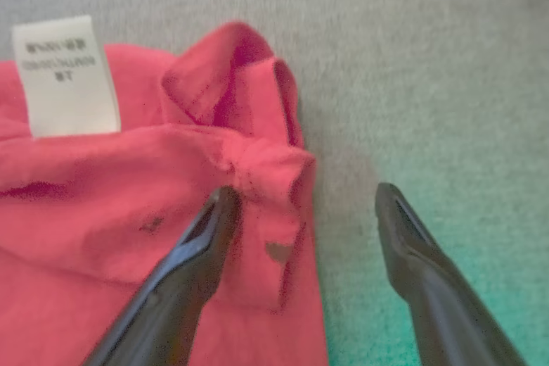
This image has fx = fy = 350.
What would you say the width of the white label at (60,56) is? (Unit: inches) -> 1.0
Tell me the distance between the red garment at (54,216) and the white label at (60,56). (Unit: inches) -> 1.9
Range to the red garment at (54,216)? (Unit: inches) -> 4.1
